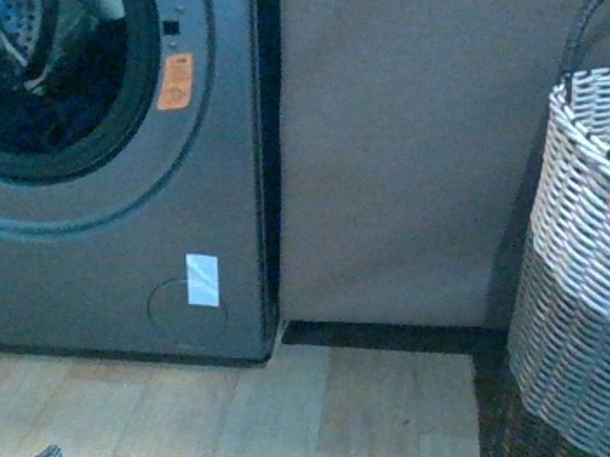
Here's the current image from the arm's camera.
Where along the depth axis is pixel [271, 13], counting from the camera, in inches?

32.0 inches

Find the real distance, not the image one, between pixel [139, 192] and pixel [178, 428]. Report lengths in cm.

30.5 centimeters

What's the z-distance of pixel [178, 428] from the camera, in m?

0.864 meters

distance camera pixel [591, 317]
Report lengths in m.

0.587 meters

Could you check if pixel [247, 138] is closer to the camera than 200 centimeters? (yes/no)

yes

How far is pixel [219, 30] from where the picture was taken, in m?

0.775 meters

